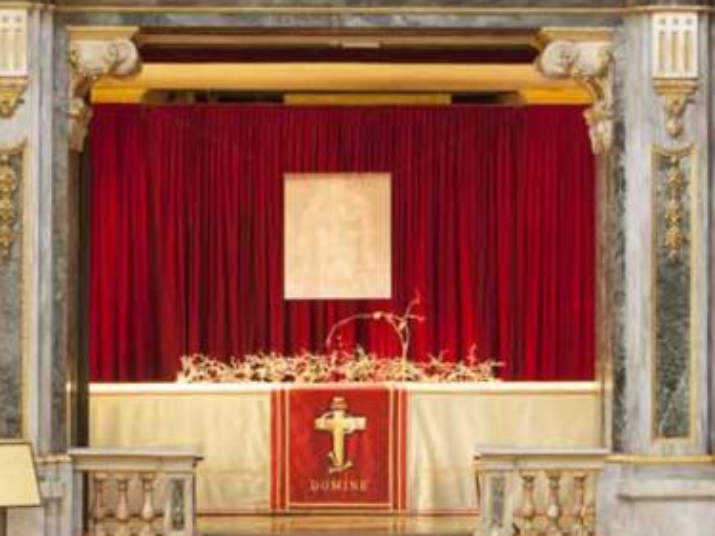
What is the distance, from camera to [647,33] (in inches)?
596

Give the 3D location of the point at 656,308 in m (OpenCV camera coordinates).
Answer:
(1.73, 0.23, 15.14)

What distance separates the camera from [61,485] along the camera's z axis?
49.8 feet

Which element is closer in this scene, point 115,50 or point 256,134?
point 115,50

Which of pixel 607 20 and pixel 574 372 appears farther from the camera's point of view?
pixel 574 372

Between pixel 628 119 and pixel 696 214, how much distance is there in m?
0.68

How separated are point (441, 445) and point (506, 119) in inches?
107

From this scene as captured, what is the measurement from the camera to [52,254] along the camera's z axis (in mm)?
15179

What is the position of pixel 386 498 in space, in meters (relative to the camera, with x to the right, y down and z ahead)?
(0.19, 1.53, 17.30)

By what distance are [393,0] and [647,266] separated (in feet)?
7.04

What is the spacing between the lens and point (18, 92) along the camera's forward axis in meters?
15.1

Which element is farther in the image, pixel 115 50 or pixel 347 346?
pixel 347 346

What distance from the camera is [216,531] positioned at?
1630 centimetres

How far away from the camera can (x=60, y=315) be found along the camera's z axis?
1521 centimetres

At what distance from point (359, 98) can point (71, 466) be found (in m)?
4.75

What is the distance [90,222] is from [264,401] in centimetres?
170

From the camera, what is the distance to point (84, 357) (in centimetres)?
1645

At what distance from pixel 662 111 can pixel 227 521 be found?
404 centimetres

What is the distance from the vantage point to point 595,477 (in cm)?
1539

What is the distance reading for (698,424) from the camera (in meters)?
15.1

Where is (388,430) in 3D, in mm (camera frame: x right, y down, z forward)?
(202, 1076, 17359)
